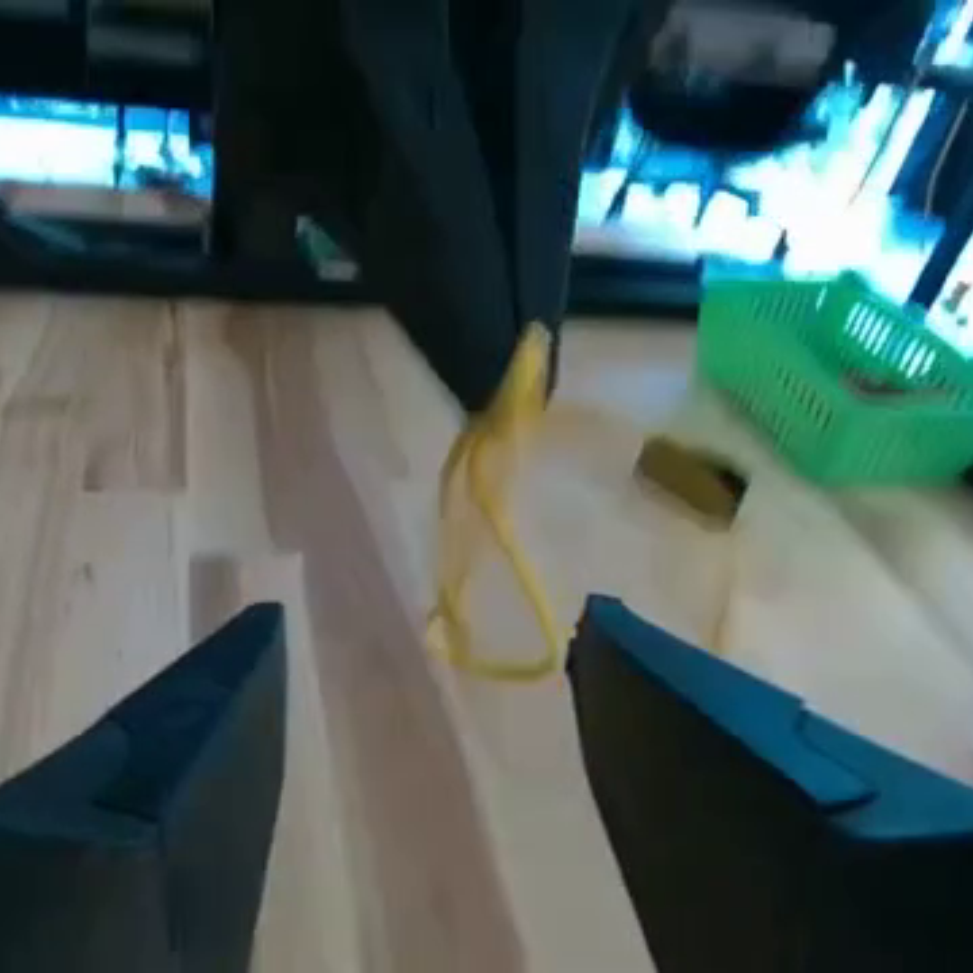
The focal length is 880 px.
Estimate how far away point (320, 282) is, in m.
0.528
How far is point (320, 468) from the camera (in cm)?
39.9
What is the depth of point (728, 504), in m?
0.403
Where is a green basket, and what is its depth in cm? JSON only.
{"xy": [877, 406], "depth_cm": 40.3}
